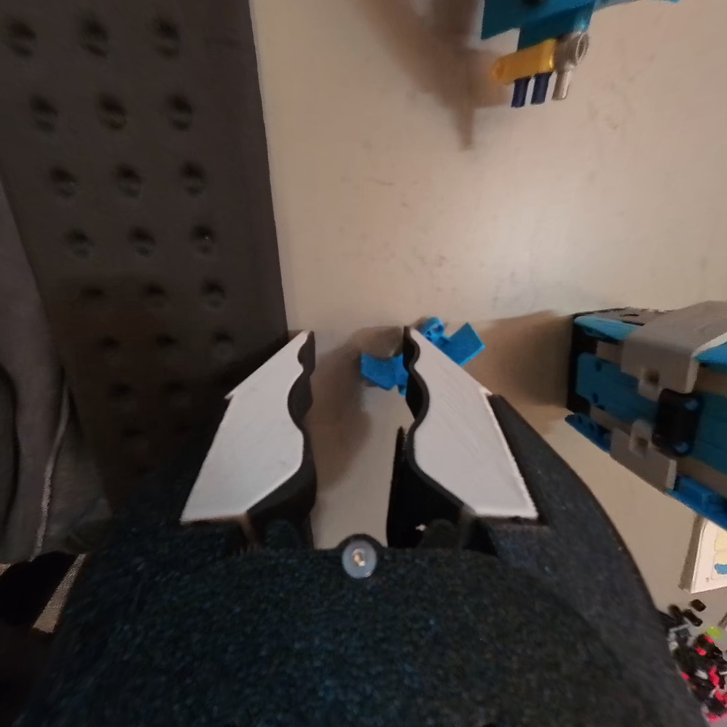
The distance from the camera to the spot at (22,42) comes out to 103 millimetres.
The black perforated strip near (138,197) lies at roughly 117 millimetres from the camera.
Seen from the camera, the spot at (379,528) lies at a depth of 194 millimetres.
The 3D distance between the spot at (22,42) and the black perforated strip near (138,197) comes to 54 millimetres.
